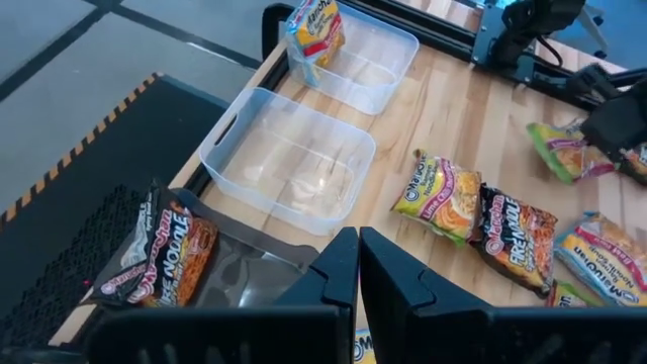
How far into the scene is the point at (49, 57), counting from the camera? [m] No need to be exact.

1.47 m

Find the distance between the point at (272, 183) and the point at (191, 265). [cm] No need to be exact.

16 cm

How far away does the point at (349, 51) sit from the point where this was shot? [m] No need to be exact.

0.63 m

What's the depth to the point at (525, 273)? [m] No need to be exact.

0.42 m

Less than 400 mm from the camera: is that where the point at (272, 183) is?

no

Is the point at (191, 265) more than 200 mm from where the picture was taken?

yes

